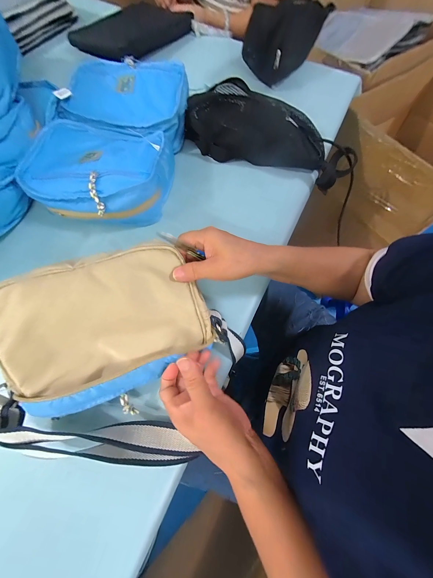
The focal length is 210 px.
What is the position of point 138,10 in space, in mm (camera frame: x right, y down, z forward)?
(-216, -777, 595)

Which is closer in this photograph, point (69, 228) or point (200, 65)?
point (69, 228)

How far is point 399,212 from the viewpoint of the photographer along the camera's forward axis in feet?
1.968

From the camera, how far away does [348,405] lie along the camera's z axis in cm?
20.4

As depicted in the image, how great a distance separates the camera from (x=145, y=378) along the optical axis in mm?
259

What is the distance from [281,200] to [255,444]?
1.306 ft

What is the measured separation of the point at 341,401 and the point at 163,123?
1.616 ft

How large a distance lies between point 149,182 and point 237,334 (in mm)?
263

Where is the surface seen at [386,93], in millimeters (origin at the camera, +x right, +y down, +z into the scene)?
(550, -630, 689)

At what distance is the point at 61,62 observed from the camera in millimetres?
555

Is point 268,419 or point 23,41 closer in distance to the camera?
point 268,419

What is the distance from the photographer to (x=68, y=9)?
1.866 ft

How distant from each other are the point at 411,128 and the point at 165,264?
1.213 meters

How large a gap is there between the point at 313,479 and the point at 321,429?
40 mm

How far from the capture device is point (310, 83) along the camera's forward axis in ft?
1.786

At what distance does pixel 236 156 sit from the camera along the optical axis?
16.71 inches

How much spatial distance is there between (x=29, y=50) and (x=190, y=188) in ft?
1.944

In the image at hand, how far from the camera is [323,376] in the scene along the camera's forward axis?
236 mm

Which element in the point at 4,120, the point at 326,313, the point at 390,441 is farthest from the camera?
the point at 326,313

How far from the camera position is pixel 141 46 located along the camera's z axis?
60.8cm

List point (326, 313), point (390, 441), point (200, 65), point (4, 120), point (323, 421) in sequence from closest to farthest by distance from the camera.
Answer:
point (390, 441) → point (323, 421) → point (4, 120) → point (326, 313) → point (200, 65)

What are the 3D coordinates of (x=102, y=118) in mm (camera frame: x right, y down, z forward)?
(-209, -312, 391)

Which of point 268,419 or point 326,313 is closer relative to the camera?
point 268,419
